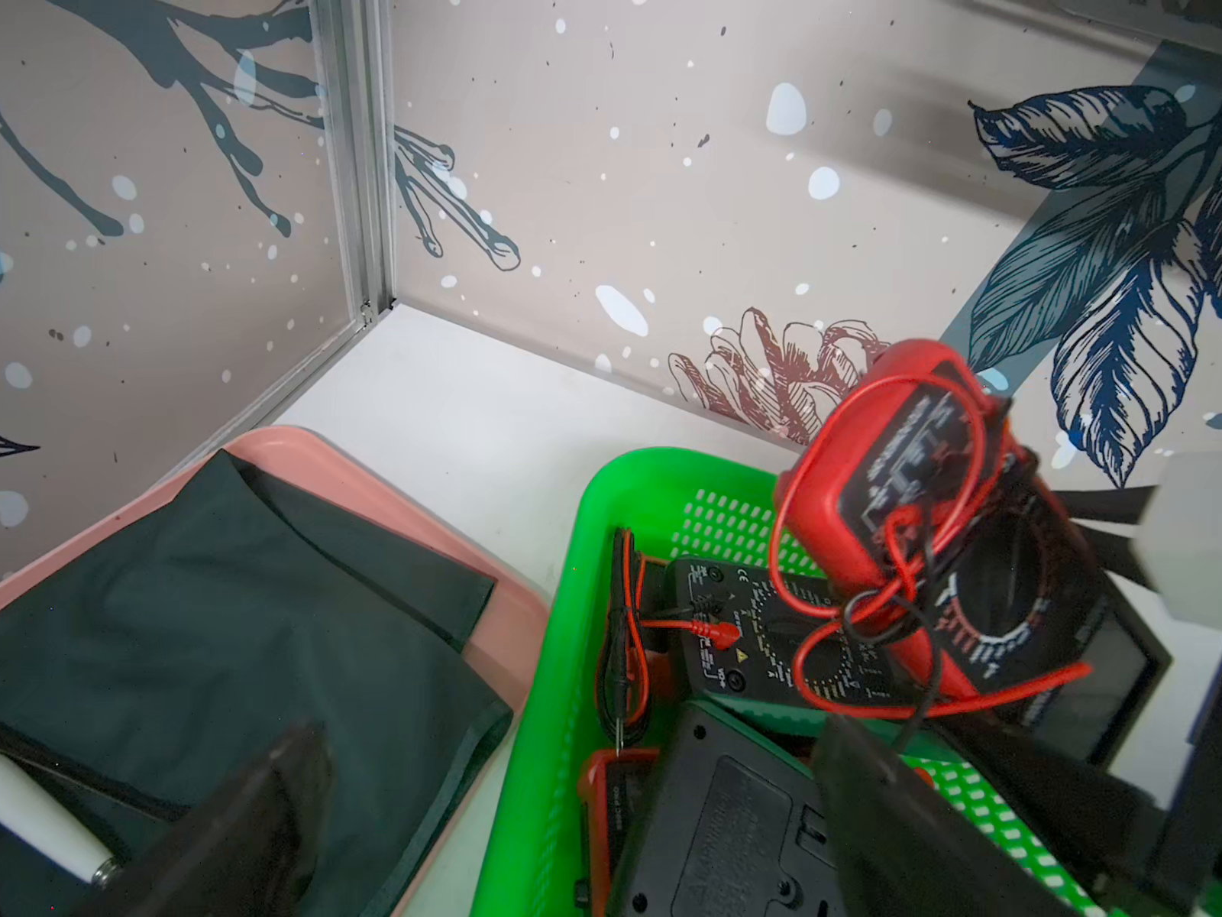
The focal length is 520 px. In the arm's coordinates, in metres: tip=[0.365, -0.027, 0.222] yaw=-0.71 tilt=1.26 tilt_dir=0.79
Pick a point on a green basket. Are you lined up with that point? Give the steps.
Green basket: at (692, 501)
Where the gripper would land if it went straight down: (505, 858)
Gap right in the picture ≈ 0.105 m
Gap up in the picture ≈ 0.179 m
Picture right, in the arm's axes = (cos(yaw), sin(yaw)) = (cos(-0.71), sin(-0.71)) = (0.758, -0.652)
Picture up, in the arm's axes = (-sin(yaw), cos(yaw)) = (0.652, 0.758)
Move = gap right · picture right + gap up · picture up = 0.105 · (0.758, -0.652) + 0.179 · (0.652, 0.758) = (0.196, 0.067) m
New position = tip + move = (0.365, -0.027) + (0.196, 0.067) = (0.561, 0.040) m
Length of the move = √(0.196² + 0.067²) = 0.207 m
Lined up (within 0.02 m)? 0.207 ≥ 0.02, so no
